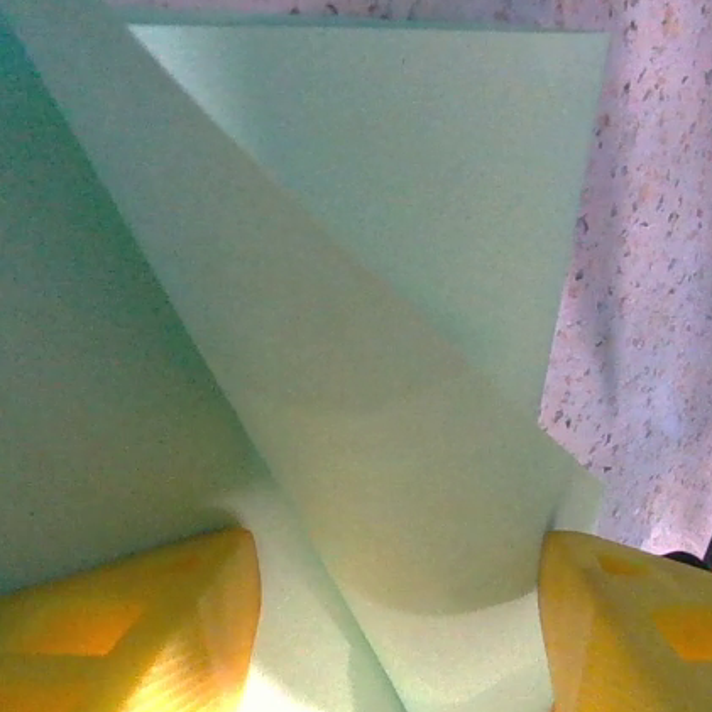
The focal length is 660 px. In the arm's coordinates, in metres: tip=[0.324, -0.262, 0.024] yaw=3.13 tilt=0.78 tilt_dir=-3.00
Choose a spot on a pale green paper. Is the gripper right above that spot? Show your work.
Pale green paper: at (68, 435)
Spot straight below the gripper: (363, 542)
Gap right in the image ≈ -0.034 m
Gap up in the image ≈ 0.030 m
Image right, in the arm's axes = (cos(yaw), sin(yaw)) = (cos(3.13), sin(3.13)) = (-1.000, 0.012)
Image up, in the arm's axes = (-sin(yaw), cos(yaw)) = (-0.012, -1.000)
Move = gap right × image right + gap up × image up = -0.034 × (-1.000, 0.012) + 0.030 × (-0.012, -1.000) = (0.034, -0.030) m
New position = tip + move = (0.324, -0.262) + (0.034, -0.030) = (0.358, -0.292) m
Distance to move = √(0.034² + (-0.030)²) = 0.045 m
Lined up (within 0.02 m)? 0.045 ≥ 0.02, so no
